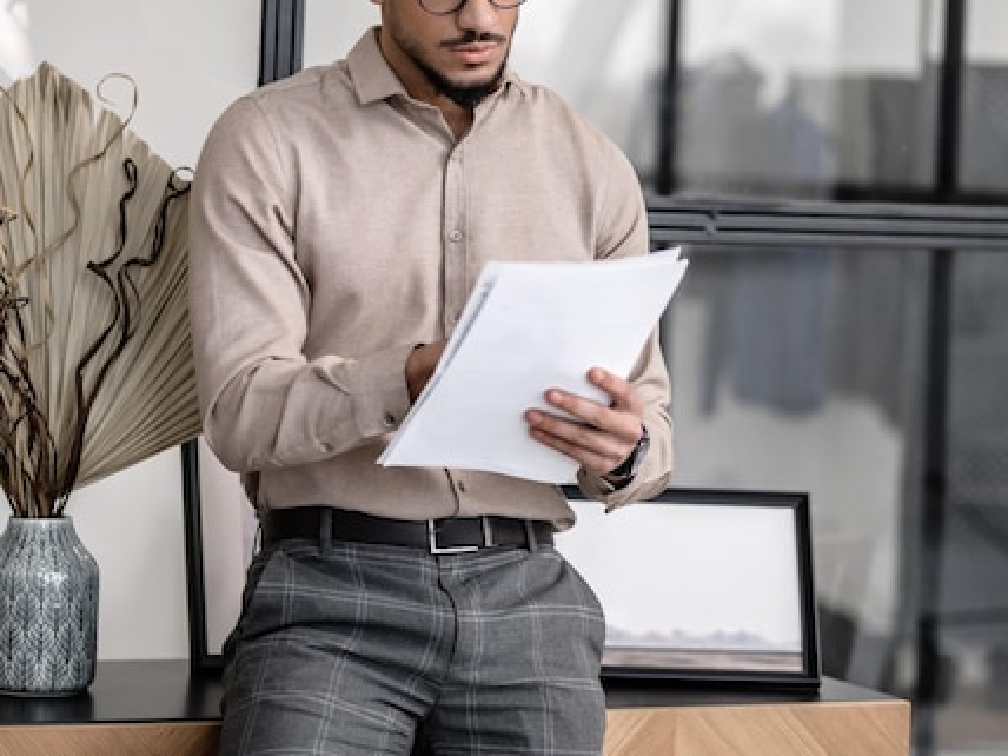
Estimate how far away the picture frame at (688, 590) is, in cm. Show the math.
Edges: (558, 547), (812, 547)
True size: about 33.8 cm
Apparent size = 812 - 558 = 254 px
Focal length: about 2420 px
Depth = focal length * true size / apparent size = 2420 * 33.8 / 254 = 322.0 cm
